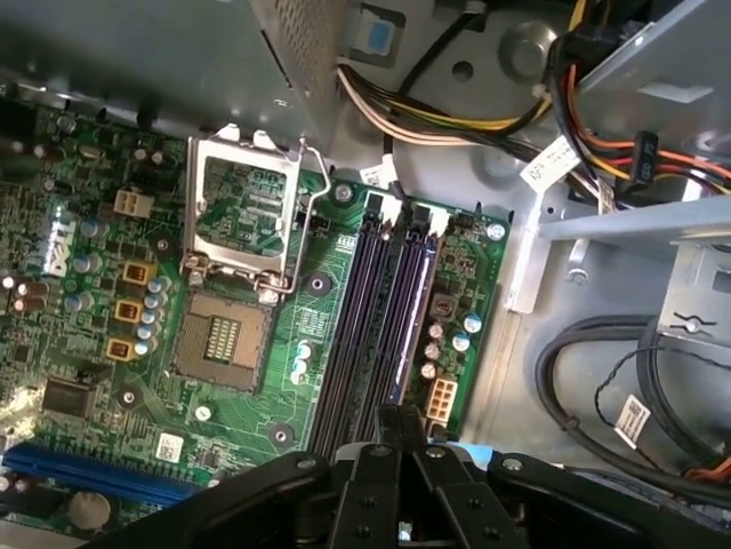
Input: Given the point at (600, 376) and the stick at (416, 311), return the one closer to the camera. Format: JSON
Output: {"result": "stick at (416, 311)"}
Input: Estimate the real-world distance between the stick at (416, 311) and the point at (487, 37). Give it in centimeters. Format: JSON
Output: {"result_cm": 13.7}
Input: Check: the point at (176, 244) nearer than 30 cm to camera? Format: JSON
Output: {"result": true}
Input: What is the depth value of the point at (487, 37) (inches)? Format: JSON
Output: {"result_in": 8.4}
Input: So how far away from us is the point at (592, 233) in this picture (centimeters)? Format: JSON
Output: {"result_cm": 15.6}
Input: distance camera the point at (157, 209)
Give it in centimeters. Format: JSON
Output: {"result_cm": 20.9}
